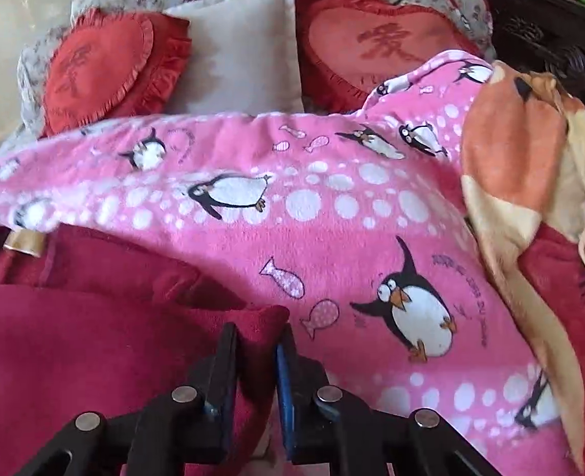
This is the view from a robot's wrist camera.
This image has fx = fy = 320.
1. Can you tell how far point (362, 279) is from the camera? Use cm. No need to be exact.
The camera is 16 cm from point (362, 279).
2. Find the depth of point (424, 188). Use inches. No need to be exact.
Around 7 in.
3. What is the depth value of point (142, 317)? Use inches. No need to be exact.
It's roughly 5 in from the lens.
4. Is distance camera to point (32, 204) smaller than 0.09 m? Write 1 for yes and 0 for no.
0
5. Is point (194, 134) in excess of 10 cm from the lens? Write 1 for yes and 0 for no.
1
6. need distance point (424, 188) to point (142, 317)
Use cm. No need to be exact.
Just about 18 cm.
